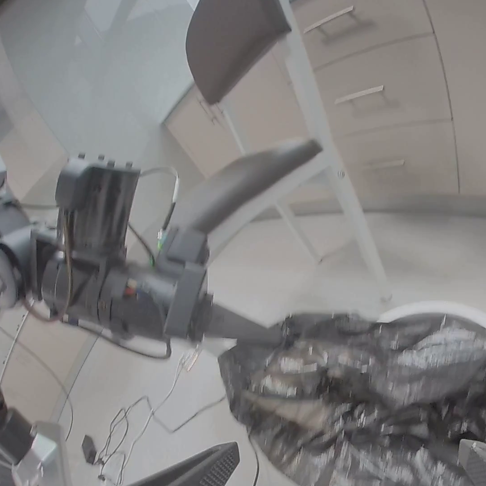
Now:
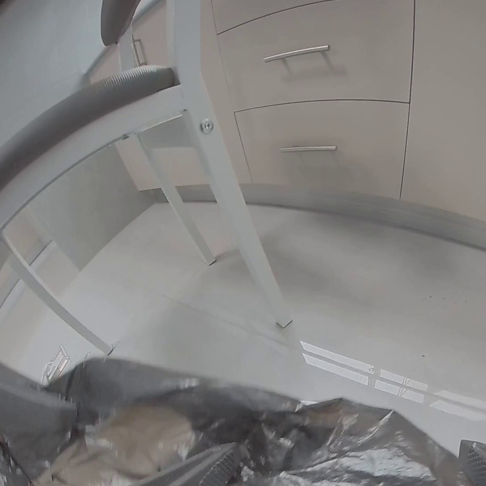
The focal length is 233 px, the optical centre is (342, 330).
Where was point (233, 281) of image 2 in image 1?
[341, 273]
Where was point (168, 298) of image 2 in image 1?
[289, 291]
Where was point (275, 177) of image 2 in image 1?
[357, 190]
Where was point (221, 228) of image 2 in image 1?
[318, 235]
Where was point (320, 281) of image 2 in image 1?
[408, 265]
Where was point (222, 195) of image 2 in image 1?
[351, 213]
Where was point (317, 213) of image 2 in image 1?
[395, 213]
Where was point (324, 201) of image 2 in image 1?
[399, 203]
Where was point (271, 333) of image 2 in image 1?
[378, 305]
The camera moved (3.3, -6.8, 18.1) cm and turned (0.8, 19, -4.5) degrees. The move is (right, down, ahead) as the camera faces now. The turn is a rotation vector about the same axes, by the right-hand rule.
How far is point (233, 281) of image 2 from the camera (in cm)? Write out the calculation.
Same point in image 1: (341, 273)
Lens distortion: too large to triangulate
Estimated depth ≈ 54.3 cm
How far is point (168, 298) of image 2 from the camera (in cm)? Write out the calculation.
Same point in image 1: (289, 291)
Lens distortion: too large to triangulate
Estimated depth ≈ 52.9 cm
